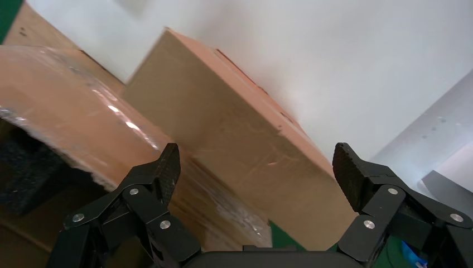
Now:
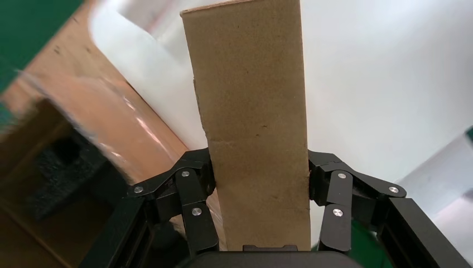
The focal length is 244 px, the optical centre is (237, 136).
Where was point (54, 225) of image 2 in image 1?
[40, 218]
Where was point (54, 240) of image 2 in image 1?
[42, 233]
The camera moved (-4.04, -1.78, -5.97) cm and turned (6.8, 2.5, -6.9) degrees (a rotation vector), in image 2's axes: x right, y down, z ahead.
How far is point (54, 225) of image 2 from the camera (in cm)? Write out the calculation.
Same point in image 1: (40, 218)
Lens distortion: small
With the camera's turn undone = (40, 218) rotated by (-6.8, -2.5, 6.9) degrees = (1, 228)
Shift in x = 1 − 54 = -53 px
Pixels from centre = 1 − 237 = -236 px
Depth = (focal length × move right − pixels from centre × move ahead) ÷ shift = (244 × (-4.04) − (-236) × (-5.97)) ÷ (-53) = (-985.76 − 1408.92) ÷ (-53) = -2394.68 ÷ (-53) = 45.2 cm
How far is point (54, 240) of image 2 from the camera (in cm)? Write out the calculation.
Same point in image 1: (42, 233)
Lens distortion: small
With the camera's turn undone = (42, 233) rotated by (-6.8, -2.5, 6.9) degrees = (0, 245)
Shift in x = 0 − 54 = -54 px
Pixels from centre = 0 − 237 = -237 px
Depth = (focal length × move right − pixels from centre × move ahead) ÷ shift = (244 × (-4.04) − (-237) × (-5.97)) ÷ (-54) = (-985.76 − 1414.89) ÷ (-54) = -2400.65 ÷ (-54) = 44.5 cm
